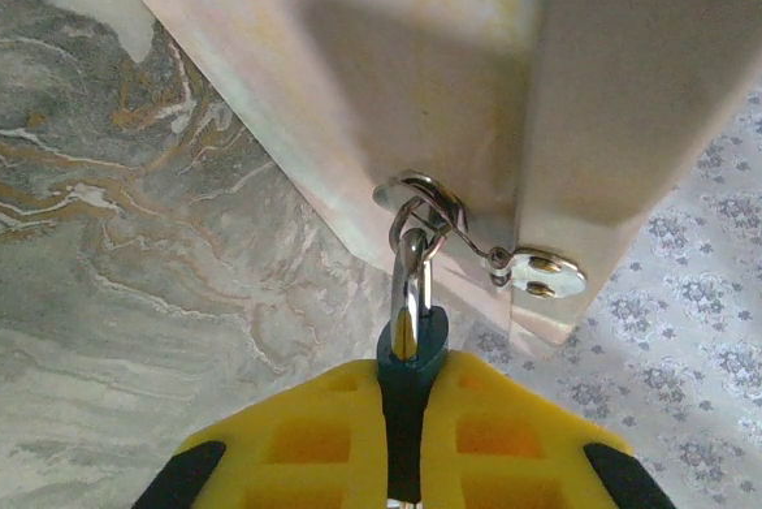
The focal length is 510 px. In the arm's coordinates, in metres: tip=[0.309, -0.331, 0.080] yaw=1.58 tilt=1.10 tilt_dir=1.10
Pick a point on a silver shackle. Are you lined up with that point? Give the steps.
Silver shackle: pixel (412, 268)
Where the gripper would land if lowered straight down: (157, 247)
Offset right in the image ~ 0.012 m
Offset up in the image ~ 0.021 m, ignoring height (the point only appears below the landing spot because of the viewpoint)
Image right, in the arm's axes = (cos(yaw), sin(yaw)) = (cos(1.58), sin(1.58)) = (-0.009, 1.000)
Image up, in the arm's axes = (-sin(yaw), cos(yaw)) = (-1.000, -0.009)
Move = offset right * image right + offset up * image up = 0.012 * (-0.009, 1.000) + 0.021 * (-1.000, -0.009) = (-0.021, 0.012) m
New position = tip + move = (0.309, -0.331) + (-0.021, 0.012) = (0.288, -0.319) m
Distance to move = sqrt((-0.021)**2 + 0.012**2) = 0.024 m
Lined up (within 0.02 m)? 0.024 >= 0.02, so no
